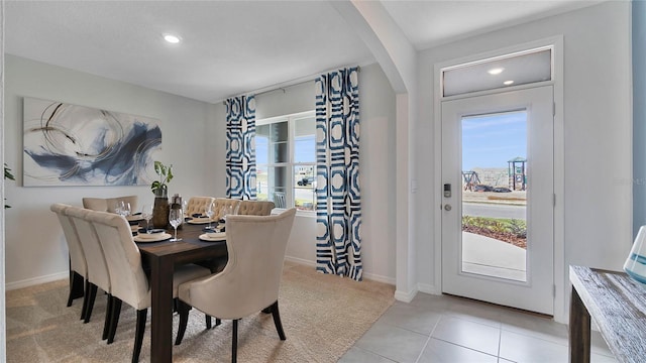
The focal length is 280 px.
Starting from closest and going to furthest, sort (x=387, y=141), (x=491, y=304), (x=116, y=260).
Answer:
1. (x=116, y=260)
2. (x=491, y=304)
3. (x=387, y=141)

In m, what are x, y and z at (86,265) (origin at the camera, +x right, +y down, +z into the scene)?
(-1.77, 0.63, 2.11)

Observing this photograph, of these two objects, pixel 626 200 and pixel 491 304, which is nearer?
pixel 626 200

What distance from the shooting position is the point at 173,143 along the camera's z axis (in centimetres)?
435

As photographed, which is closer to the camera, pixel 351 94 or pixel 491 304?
pixel 491 304

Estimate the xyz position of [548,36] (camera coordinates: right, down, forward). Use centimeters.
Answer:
(185, -119, 230)

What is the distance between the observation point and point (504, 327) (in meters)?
2.20

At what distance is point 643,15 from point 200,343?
3754 millimetres

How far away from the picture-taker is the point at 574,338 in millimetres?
1374

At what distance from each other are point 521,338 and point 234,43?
11.4 feet

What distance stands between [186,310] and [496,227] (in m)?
2.65

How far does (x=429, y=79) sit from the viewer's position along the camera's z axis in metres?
2.83

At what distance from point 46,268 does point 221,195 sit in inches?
88.0

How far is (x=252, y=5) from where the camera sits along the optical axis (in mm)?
2180

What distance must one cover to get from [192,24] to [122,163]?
91.9 inches

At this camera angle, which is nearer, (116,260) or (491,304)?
(116,260)

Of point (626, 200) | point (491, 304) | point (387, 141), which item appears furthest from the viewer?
point (387, 141)

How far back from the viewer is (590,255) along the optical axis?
7.14 ft

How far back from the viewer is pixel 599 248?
214cm

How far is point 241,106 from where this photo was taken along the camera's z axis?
430 centimetres

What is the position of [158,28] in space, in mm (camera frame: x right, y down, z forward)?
(-1454, -1356, 2492)

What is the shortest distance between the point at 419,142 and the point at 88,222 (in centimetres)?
279

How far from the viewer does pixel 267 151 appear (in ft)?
14.2
